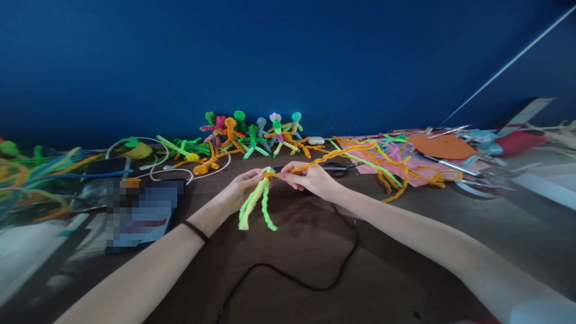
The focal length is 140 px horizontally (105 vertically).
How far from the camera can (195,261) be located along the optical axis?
0.214m

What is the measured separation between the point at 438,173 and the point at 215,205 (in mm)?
460

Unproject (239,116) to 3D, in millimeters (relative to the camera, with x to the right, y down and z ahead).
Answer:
(-112, -162, 370)

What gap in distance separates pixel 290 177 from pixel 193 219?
0.555ft

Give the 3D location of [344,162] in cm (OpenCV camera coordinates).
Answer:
(16.9, -0.3, 39.6)

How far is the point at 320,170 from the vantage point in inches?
9.41

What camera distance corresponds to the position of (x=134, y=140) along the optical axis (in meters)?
0.352

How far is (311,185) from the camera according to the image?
0.222m

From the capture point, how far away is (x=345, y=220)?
263 mm

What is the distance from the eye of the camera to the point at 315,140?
1.543 ft

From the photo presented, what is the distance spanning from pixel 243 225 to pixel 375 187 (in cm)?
30.3

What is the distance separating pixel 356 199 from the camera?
21.8 centimetres

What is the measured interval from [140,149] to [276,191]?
37.3cm

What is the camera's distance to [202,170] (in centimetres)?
34.2

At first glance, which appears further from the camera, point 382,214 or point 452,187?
point 452,187

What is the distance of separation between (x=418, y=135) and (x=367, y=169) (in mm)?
298

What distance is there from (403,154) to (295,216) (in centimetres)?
40.7

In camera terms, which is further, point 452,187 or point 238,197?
point 452,187

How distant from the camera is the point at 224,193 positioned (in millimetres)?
241

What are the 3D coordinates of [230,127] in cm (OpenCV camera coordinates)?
(-13.6, -12.4, 37.4)
